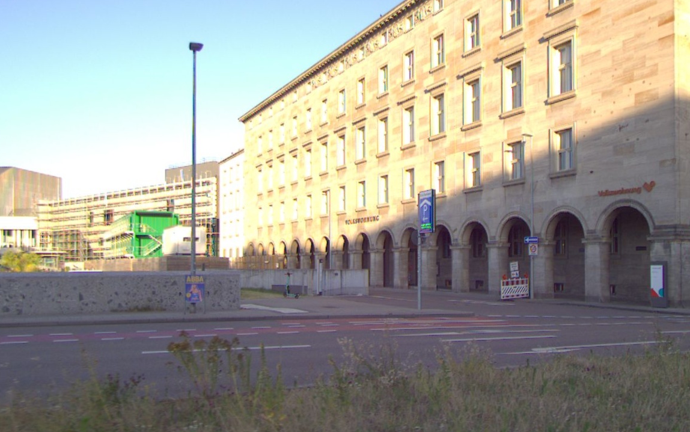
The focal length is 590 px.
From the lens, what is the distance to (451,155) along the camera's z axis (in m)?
38.5

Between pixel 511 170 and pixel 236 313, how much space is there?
2116 cm

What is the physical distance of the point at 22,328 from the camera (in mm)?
15211

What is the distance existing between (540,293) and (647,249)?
6783 millimetres

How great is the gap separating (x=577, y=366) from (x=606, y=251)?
26962 millimetres

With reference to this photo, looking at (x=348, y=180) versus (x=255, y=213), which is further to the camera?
(x=255, y=213)

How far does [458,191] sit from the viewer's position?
3769 cm

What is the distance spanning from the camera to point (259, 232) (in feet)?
232

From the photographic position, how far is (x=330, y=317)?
18.2 meters

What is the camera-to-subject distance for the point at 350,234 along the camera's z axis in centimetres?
5027

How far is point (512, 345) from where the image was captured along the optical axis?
35.0 ft

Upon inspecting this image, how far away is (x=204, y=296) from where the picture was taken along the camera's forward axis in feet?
76.9

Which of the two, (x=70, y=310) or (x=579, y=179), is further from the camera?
(x=579, y=179)

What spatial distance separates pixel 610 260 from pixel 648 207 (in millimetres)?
6178

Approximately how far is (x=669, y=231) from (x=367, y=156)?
27.0 meters

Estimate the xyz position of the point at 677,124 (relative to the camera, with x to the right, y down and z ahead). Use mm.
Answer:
(14410, -3799, 25354)

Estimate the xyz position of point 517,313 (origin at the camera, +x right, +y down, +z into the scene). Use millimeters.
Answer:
(5968, 3216, 20025)

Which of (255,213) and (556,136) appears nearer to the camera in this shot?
(556,136)

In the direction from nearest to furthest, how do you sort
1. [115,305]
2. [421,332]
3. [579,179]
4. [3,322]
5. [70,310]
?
[421,332] → [3,322] → [70,310] → [115,305] → [579,179]

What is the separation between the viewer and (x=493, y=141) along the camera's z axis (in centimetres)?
3499

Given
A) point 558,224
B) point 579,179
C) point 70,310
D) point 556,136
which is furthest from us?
point 558,224

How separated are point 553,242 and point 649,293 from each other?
1001 centimetres

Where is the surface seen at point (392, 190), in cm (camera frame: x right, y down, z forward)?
(360, -182, 4475)
